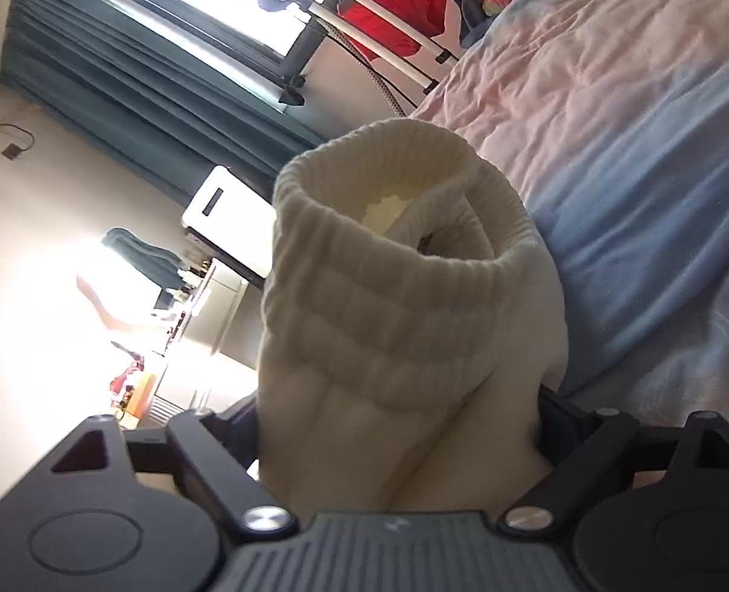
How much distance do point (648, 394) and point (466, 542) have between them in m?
0.152

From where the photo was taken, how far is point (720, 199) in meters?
0.161

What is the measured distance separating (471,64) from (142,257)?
172.9cm

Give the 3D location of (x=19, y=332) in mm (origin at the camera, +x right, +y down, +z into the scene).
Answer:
(-1349, 154, 1366)

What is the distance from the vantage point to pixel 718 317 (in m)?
0.141

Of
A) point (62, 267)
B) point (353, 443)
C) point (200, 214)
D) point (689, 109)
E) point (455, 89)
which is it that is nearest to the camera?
point (353, 443)

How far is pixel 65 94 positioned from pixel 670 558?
99.40 inches

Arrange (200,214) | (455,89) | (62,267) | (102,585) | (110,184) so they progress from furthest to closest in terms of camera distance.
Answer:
(110,184) → (62,267) → (200,214) → (455,89) → (102,585)

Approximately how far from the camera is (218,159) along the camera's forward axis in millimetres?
1937

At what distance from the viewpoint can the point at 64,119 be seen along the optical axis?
6.016ft

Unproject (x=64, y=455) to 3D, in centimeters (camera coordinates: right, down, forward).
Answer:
(-5.8, 3.1, 6.8)

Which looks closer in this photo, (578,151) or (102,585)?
(102,585)

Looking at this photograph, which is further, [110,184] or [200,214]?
[110,184]

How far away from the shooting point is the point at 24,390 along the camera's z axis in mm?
1290

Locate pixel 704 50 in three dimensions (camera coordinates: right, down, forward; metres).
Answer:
(0.218, -0.160, 0.197)

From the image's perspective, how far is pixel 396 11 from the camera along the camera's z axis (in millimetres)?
1114

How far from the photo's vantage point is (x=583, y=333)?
20.6 centimetres

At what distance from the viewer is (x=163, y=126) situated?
6.042 ft

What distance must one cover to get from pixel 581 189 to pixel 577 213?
0.89 inches

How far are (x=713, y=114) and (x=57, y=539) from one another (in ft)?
0.961

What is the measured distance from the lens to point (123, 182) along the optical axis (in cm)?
198.2

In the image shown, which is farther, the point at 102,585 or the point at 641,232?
the point at 641,232

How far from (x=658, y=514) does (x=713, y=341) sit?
0.439ft
